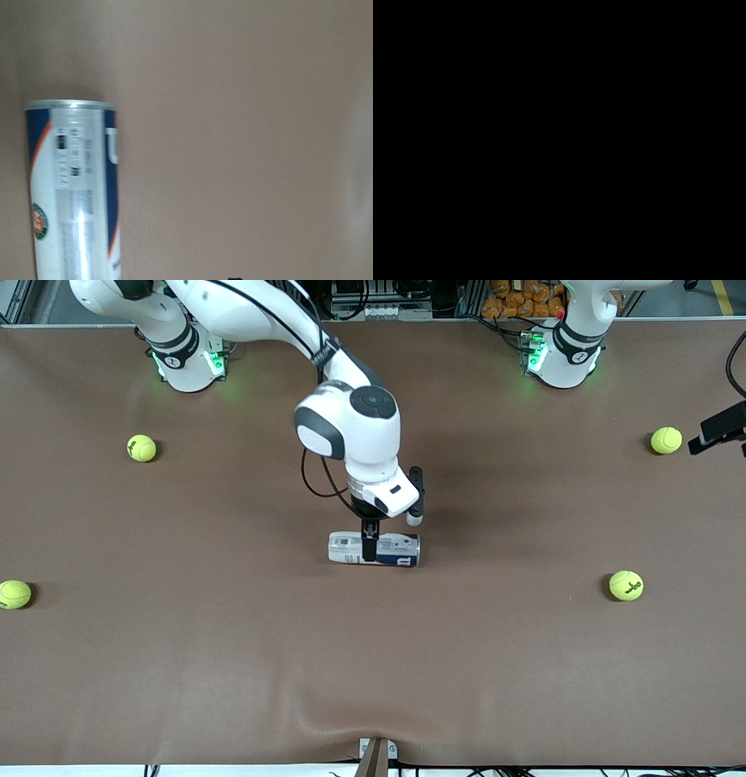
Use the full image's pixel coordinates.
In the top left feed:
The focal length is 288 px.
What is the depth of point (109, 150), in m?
0.233
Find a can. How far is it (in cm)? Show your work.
Pixel: (76, 223)
Edges: (33, 228), (117, 222)
Apparent span = sqrt((117 - 33)**2 + (228 - 222)**2) = 84 px
Actual span ~ 6.9 cm
Distance = focal length * actual span / apparent span = 288 * 6.9 / 84 = 23.7 cm
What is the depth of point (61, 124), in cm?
20.9
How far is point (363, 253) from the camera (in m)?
0.421
